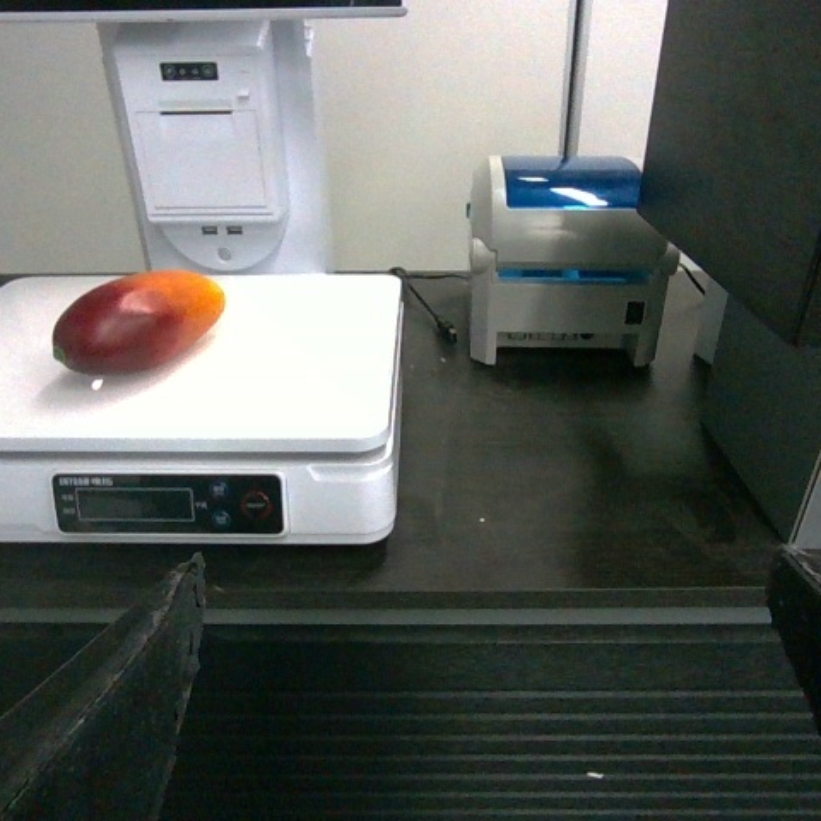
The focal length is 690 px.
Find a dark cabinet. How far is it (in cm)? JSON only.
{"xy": [779, 154], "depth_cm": 32.1}
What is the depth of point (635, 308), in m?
0.628
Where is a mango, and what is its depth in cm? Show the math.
Position in the image: (139, 320)
Opposite edges: (52, 335), (223, 311)
Span in pixels = sqrt((223 - 52)**2 + (335 - 311)**2) = 173 px
True span ~ 10.9 cm
Distance from the camera = focal length * true span / span in pixels = 690 * 10.9 / 173 = 43.5 cm
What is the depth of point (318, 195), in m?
0.685
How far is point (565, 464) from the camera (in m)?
0.521
